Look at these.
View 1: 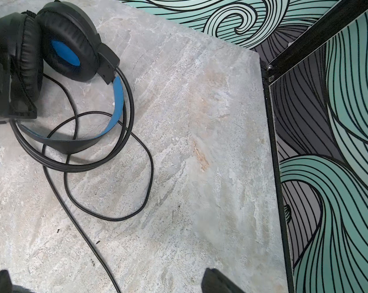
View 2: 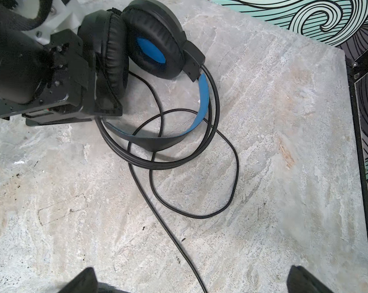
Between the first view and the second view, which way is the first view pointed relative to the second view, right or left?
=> right
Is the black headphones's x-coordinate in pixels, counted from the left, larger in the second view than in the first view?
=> yes
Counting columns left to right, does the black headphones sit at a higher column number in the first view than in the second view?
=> no
